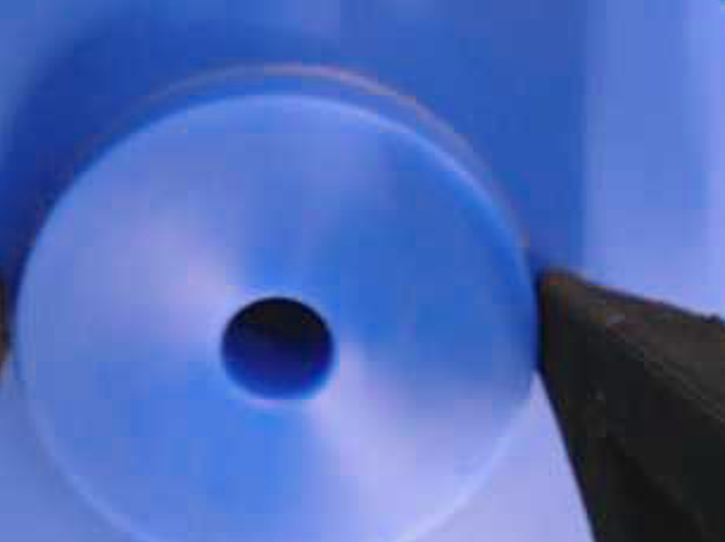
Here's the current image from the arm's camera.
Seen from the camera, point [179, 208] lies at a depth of sixteen centimetres.
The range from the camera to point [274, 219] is sixteen centimetres.
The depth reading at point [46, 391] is seventeen centimetres.
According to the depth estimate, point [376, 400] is seventeen centimetres from the camera.
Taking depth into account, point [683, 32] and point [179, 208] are six centimetres apart.
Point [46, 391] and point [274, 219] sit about three centimetres from each other.
